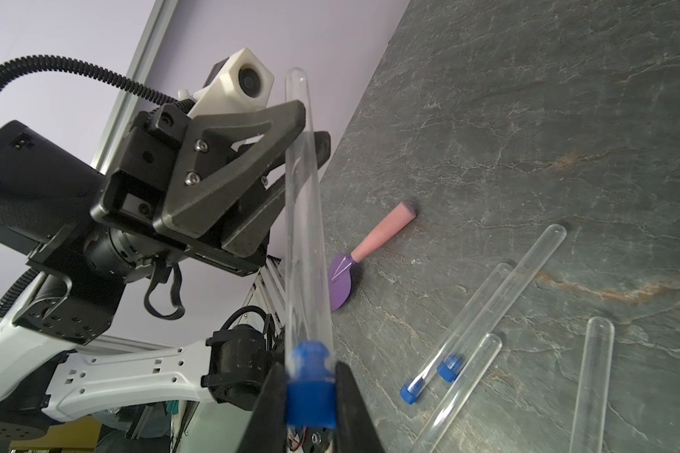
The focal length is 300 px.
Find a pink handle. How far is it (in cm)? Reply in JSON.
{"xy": [402, 213], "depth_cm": 37.6}
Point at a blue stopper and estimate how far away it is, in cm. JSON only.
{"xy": [450, 367], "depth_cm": 27.5}
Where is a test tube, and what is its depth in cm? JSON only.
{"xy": [589, 413], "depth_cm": 19.9}
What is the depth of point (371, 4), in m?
0.60
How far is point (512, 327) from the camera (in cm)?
25.5
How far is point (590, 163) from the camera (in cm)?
24.7
